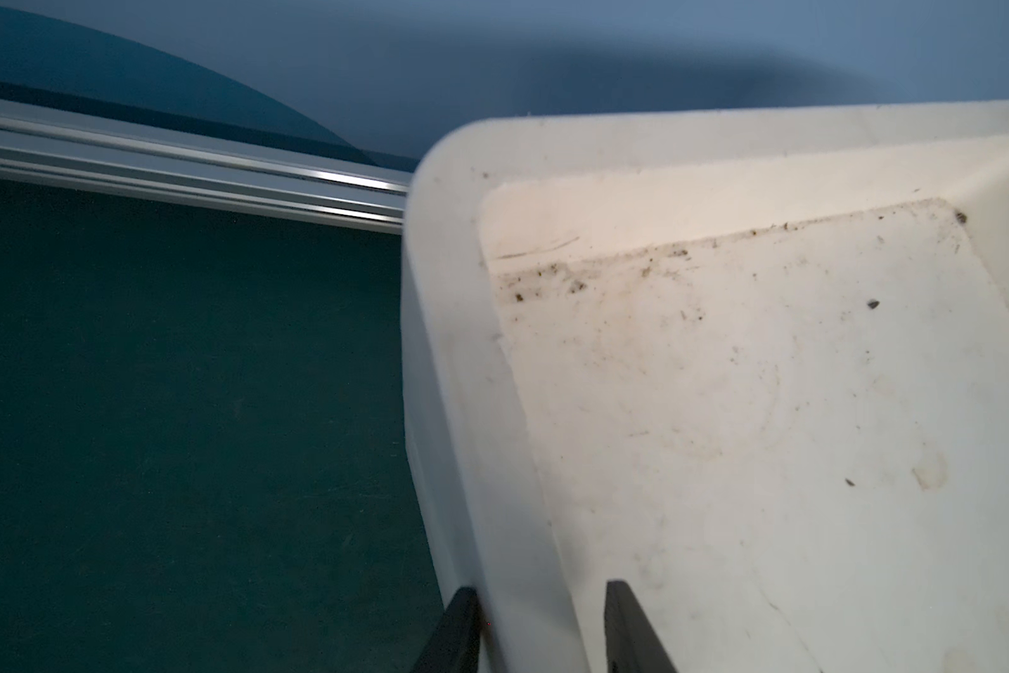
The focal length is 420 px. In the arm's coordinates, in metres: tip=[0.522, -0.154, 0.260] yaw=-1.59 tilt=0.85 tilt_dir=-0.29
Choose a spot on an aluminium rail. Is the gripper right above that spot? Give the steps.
Aluminium rail: at (172, 179)
Where the gripper would land: (545, 580)
Error right in the image ≈ -0.188 m
Error up in the image ≈ 0.190 m
Image right, in the arm's axes = (cos(yaw), sin(yaw)) = (cos(-1.59), sin(-1.59)) = (-0.019, -1.000)
Image up, in the arm's axes = (-sin(yaw), cos(yaw)) = (1.000, -0.019)
Move = error right · image right + error up · image up = -0.188 · (-0.019, -1.000) + 0.190 · (1.000, -0.019) = (0.194, 0.184) m
New position = tip + move = (0.522, -0.154) + (0.194, 0.184) = (0.716, 0.030) m
Distance to move = √(0.194² + 0.184²) = 0.267 m
Lined up (within 0.02 m)? 0.267 ≥ 0.02, so no
